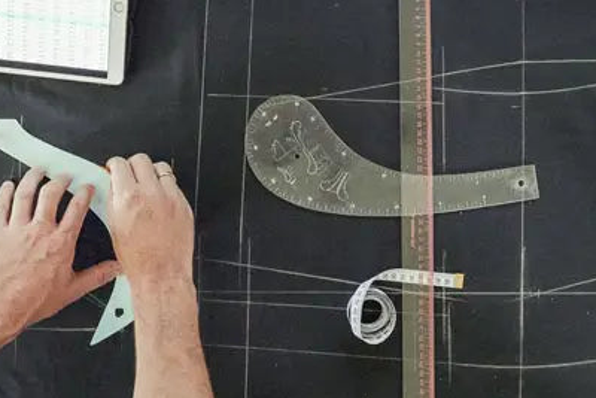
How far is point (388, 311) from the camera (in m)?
1.249
